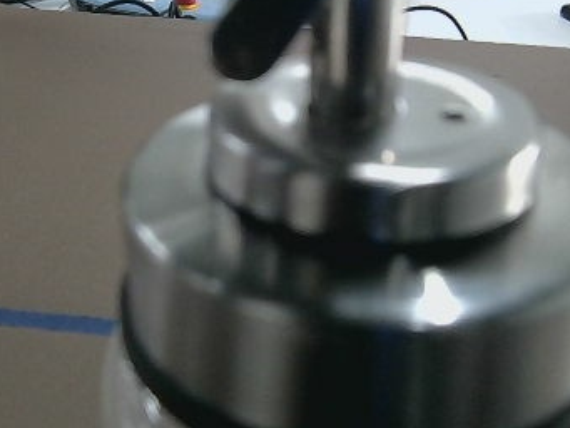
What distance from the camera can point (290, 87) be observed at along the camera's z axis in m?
0.183

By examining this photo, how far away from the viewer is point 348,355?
15.0cm

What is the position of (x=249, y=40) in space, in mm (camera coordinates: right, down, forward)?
(-6, -32, 140)

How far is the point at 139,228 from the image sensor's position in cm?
17.2

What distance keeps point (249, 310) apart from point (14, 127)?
362 mm

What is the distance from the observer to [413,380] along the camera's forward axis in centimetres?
15.3

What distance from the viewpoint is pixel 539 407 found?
17.2 centimetres

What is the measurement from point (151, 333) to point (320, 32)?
0.249ft

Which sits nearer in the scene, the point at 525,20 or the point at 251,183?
the point at 251,183

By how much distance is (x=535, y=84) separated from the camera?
58.5cm

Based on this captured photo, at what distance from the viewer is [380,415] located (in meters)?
0.156

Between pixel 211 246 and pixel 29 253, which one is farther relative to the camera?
pixel 29 253

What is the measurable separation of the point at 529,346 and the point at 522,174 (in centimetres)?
3.5

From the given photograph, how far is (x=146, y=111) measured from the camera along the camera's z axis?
1.650 feet

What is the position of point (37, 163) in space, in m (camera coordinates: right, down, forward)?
(-0.141, -0.029, 0.435)

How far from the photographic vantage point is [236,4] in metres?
0.139

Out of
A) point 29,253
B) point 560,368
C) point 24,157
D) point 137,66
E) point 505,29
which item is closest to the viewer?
point 560,368

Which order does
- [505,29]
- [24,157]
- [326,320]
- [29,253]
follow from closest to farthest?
[326,320]
[29,253]
[24,157]
[505,29]

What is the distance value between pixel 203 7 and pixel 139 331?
80.4 centimetres

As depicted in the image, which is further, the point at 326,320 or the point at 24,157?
the point at 24,157

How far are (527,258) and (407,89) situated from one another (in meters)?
0.049

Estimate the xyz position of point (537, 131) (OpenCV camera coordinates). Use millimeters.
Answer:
(56, -19, 174)
